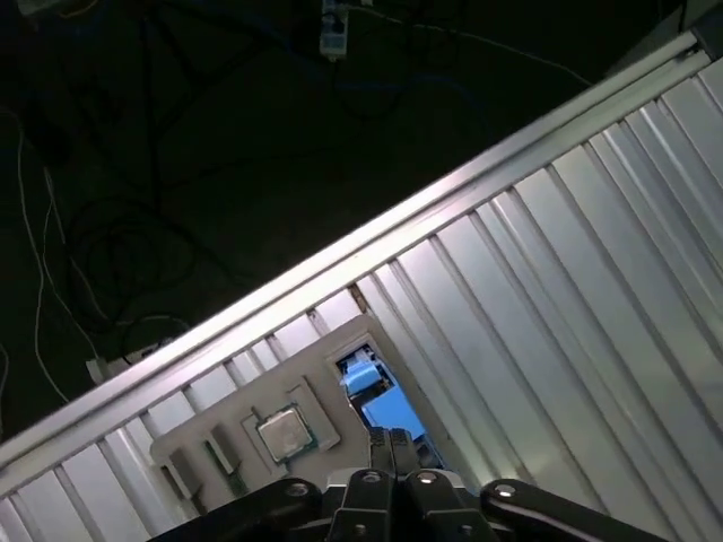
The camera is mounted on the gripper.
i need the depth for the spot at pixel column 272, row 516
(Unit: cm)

About 9.8 cm.

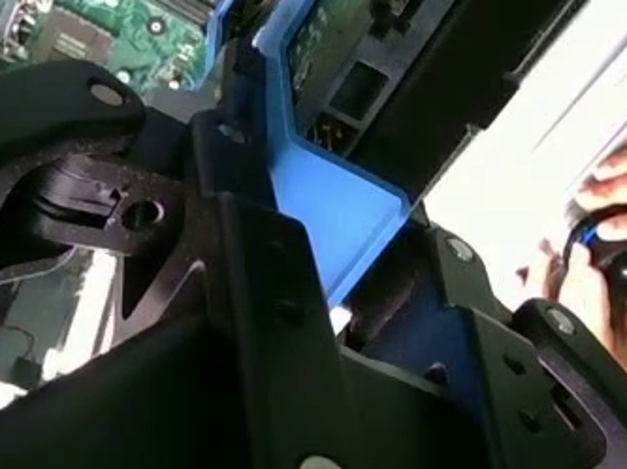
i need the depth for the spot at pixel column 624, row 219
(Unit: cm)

About 50.2 cm.

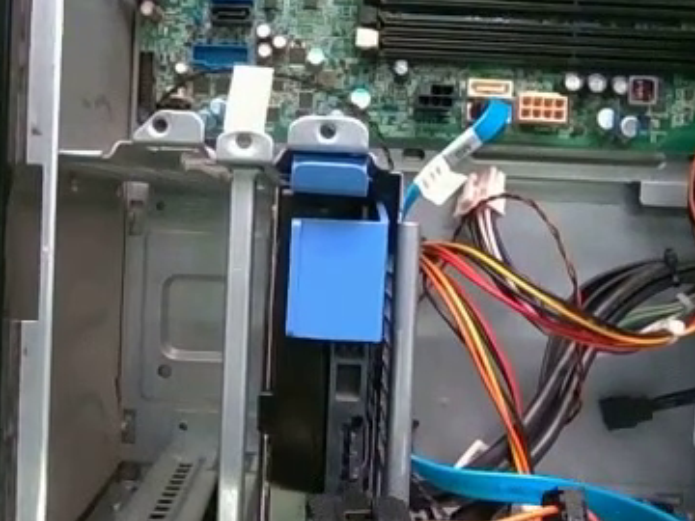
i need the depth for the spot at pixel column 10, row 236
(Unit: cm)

About 15.1 cm.

